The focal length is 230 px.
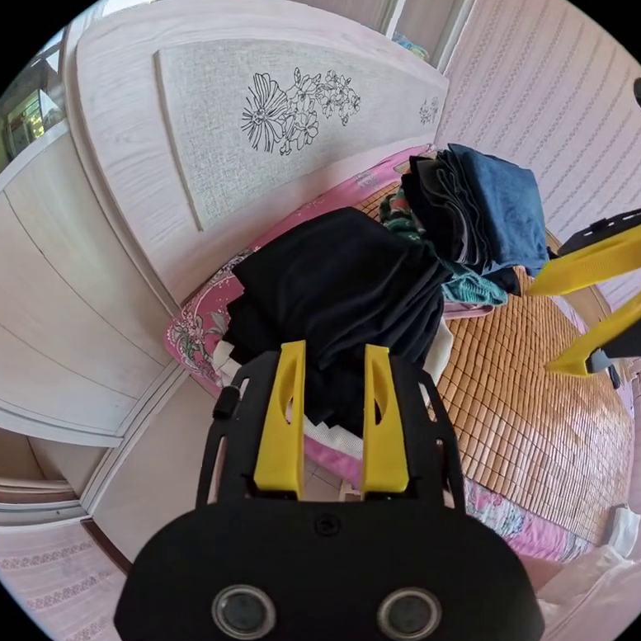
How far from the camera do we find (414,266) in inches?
13.11

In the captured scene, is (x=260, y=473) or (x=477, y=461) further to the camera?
(x=477, y=461)

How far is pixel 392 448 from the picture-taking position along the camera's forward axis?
2.58 inches

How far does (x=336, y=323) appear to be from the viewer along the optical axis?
0.261m

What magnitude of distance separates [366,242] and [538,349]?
69.3cm

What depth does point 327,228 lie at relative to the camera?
1.230ft

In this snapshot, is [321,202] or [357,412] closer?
[357,412]

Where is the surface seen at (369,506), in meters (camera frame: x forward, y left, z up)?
(0.045, -0.012, -0.046)

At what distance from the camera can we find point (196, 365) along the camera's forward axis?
450 millimetres

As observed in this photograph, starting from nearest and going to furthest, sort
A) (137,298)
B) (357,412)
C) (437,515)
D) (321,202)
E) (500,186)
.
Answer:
(437,515)
(357,412)
(500,186)
(137,298)
(321,202)

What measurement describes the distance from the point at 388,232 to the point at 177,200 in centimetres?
37.3

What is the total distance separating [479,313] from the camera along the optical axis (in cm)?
54.7

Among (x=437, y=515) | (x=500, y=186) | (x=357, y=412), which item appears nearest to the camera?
(x=437, y=515)

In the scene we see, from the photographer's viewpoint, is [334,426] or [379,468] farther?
[334,426]

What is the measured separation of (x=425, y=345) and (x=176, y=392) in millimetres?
982

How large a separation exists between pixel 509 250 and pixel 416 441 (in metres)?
0.428

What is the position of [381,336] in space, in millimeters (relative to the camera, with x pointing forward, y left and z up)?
(273, -73, -18)

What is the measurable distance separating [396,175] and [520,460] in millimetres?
1164

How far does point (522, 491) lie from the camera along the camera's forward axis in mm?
322

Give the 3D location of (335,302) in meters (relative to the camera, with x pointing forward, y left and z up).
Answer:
(0.273, -0.017, 0.022)

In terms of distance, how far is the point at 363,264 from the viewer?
1.072 feet

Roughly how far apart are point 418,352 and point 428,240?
10.27 inches

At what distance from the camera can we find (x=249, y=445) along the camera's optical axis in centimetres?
6.7
